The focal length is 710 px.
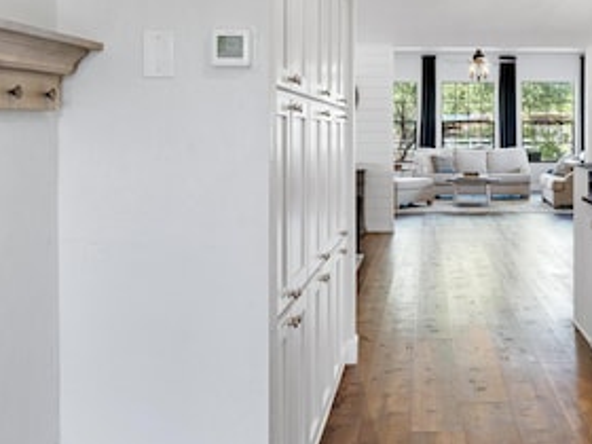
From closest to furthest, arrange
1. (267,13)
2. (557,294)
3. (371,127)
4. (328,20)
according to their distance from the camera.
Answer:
(267,13) < (328,20) < (557,294) < (371,127)

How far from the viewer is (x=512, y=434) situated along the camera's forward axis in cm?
301

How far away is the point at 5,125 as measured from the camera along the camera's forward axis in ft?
5.62

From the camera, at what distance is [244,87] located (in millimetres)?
1827

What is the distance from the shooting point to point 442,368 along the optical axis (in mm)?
3863

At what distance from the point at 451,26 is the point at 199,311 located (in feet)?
23.8

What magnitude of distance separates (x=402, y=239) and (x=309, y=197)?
18.7ft

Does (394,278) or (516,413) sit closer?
(516,413)

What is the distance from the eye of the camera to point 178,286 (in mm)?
1915

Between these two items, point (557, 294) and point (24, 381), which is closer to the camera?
point (24, 381)

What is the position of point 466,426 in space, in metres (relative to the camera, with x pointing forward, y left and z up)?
(3.13, -0.75, -0.89)

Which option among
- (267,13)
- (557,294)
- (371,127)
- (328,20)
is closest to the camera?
(267,13)

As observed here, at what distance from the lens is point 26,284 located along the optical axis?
183cm

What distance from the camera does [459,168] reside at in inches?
460

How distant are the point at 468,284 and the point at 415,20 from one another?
11.4 feet

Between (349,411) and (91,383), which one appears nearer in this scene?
(91,383)

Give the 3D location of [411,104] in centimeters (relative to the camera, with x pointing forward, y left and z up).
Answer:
(1238, -205, 209)

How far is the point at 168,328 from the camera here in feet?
6.34

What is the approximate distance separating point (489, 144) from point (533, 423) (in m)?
9.91

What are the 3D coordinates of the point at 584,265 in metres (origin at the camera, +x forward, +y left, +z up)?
(4.18, -1.77, -0.28)

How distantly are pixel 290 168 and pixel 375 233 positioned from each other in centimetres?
658

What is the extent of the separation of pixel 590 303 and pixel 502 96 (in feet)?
28.7

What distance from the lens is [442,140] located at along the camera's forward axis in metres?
12.5
